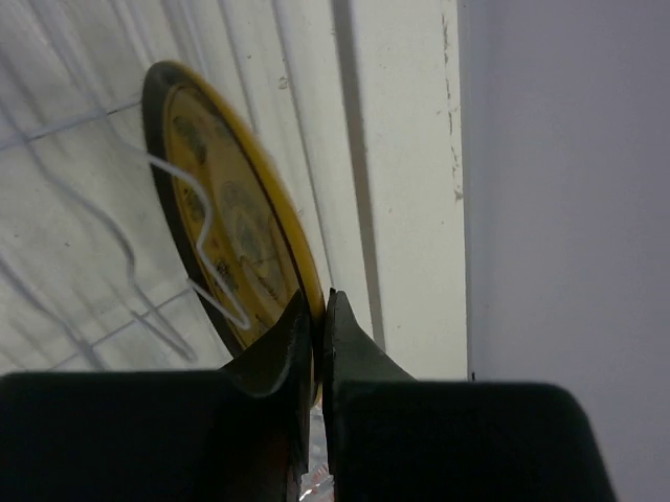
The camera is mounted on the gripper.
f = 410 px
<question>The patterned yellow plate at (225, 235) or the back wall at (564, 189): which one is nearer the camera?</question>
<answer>The patterned yellow plate.</answer>
